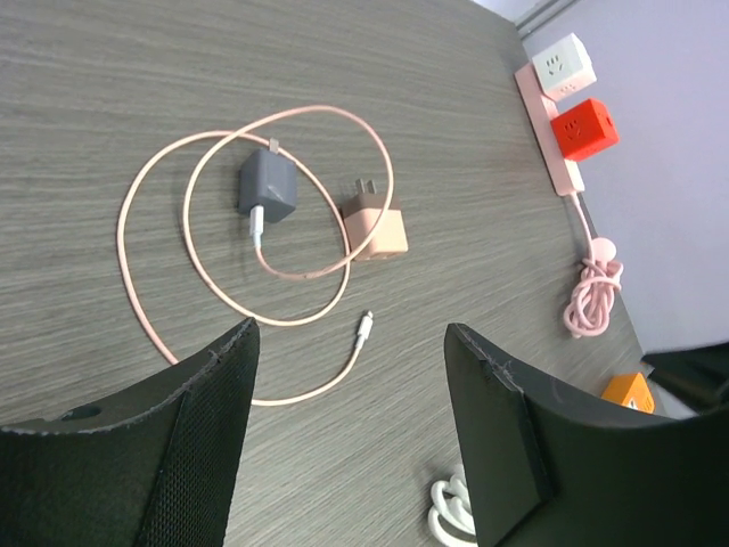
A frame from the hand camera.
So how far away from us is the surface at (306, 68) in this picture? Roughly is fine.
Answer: 360 millimetres
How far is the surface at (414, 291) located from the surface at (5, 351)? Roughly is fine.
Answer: 263 millimetres
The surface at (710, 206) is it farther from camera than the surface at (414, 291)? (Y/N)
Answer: Y
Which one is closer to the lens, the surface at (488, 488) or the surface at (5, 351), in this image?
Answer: the surface at (488, 488)
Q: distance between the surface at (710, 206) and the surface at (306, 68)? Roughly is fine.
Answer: 618 millimetres
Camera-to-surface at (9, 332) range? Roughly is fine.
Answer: 185 millimetres
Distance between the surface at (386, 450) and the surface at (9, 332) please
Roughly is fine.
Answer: 219 millimetres
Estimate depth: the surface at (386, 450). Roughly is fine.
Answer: 298 millimetres
